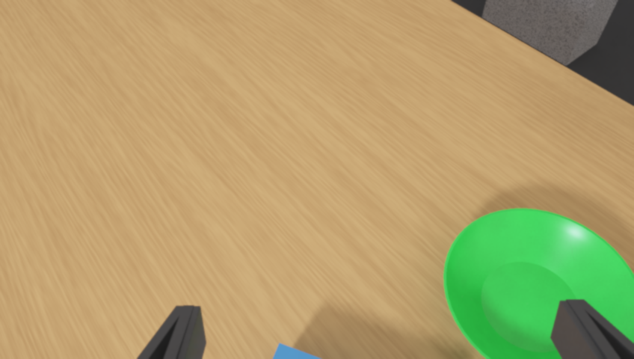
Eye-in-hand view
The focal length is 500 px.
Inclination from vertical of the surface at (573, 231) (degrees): 42
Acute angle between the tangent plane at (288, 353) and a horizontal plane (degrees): 0
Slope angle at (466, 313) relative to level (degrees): 41
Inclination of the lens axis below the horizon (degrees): 53
